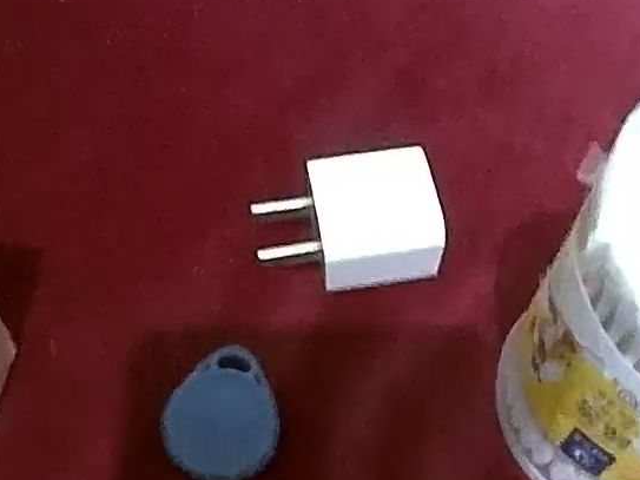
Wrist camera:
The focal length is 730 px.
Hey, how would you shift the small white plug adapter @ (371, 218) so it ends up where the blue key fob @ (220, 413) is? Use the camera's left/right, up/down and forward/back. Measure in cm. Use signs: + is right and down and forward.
-3.5, 4.5, 0.3

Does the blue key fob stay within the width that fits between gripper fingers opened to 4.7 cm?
yes

